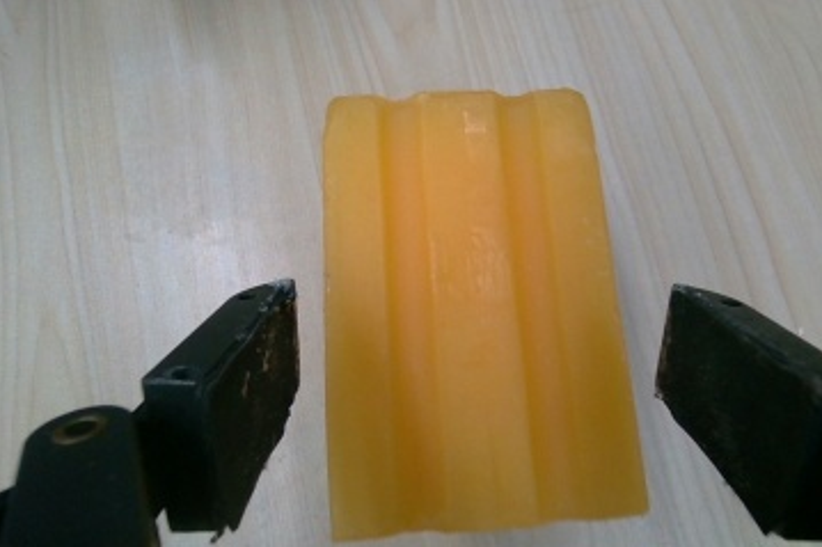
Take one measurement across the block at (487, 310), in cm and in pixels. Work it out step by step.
Physical size: about 7.0 cm
Opposite edges: (326, 319), (617, 303)
Size in the image = sqrt((617 - 326)^2 + (319 - 303)^2) = 291 px
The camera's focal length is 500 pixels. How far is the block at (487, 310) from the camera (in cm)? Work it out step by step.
Depth = focal length * physical size / size in the image = 500 * 7.0 / 291 = 12.0 cm
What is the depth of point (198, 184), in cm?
21.5
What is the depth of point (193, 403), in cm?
6.3
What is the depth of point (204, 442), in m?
0.065
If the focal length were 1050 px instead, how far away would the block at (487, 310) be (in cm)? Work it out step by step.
Depth = focal length * physical size / size in the image = 1050 * 7.0 / 291 = 25.3 cm
